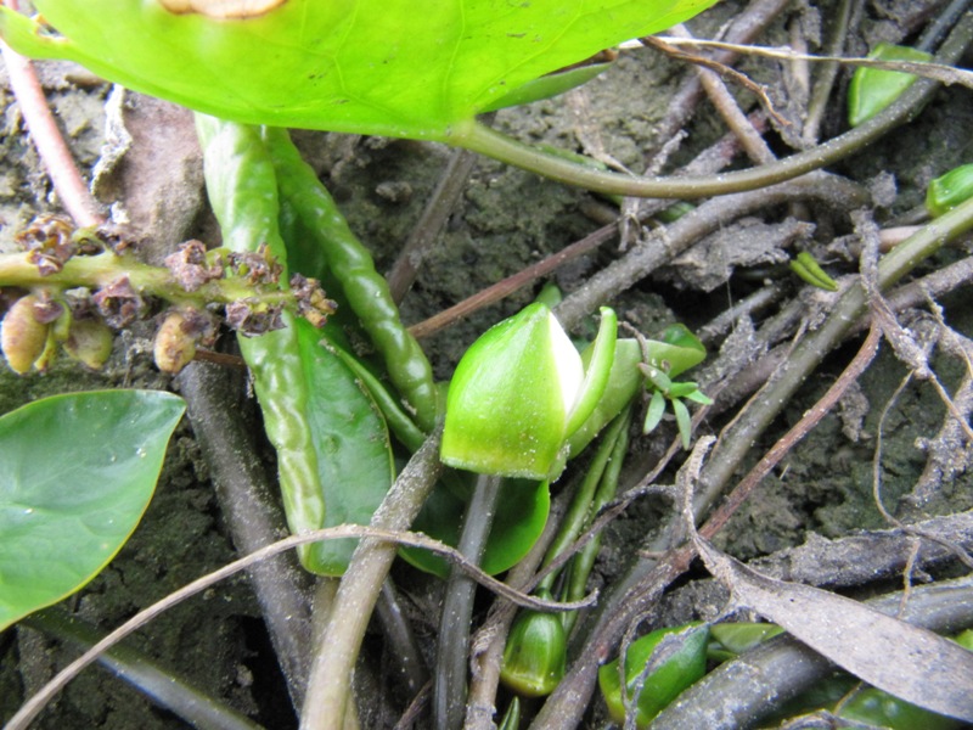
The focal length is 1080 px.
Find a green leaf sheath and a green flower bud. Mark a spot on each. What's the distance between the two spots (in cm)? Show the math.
Green leaf sheath: pixel (273, 349), depth: about 20.7 cm
Green flower bud: pixel (522, 396), depth: about 19.5 cm
Difference across the image: about 4.8 cm
Depth difference = 20.7 - 19.5 = 1.2 cm
Straight-line distance = sqrt(difference across the image^2 + depth difference^2) = sqrt(4.8^2 + 1.2^2) = 4.9 cm
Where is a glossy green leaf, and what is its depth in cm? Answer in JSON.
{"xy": [342, 447], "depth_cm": 21.1}
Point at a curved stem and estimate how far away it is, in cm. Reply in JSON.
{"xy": [251, 516], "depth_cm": 21.5}
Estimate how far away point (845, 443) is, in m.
0.250
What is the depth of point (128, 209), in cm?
22.8
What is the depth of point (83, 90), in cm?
24.7
